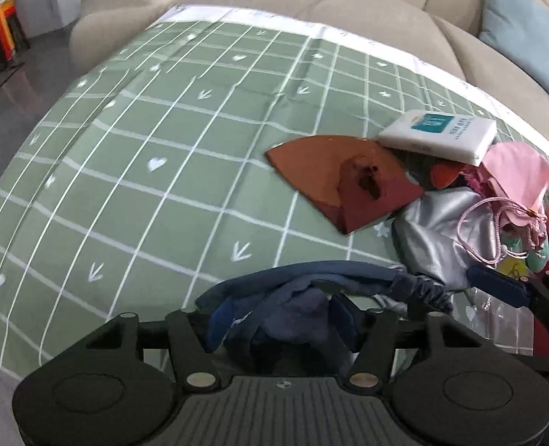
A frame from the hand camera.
- Please tell me the depth of the point at (231, 206) as seen from the camera. Use a full sentence.
- The depth at the point at (231, 206) is 19.5 cm.
- distance from the point at (352, 265) to the point at (231, 206)? Use a full sentence.
- As the crow flies, the point at (352, 265) to the point at (231, 206) is 9.5 cm.
- Check: the point at (385, 95) nearer than 14 cm to camera? Return a boolean.
- False
- Are the camera and the point at (214, 28) more than 60 cm apart? Return a boolean.
- False
- Assess if the point at (352, 265) is at a larger distance from the camera than the point at (476, 45). Return a boolean.
- False
- What depth would a depth sensor at the camera report for the point at (105, 253)? Use a full sentence.
- The point at (105, 253) sits 16.7 cm from the camera.
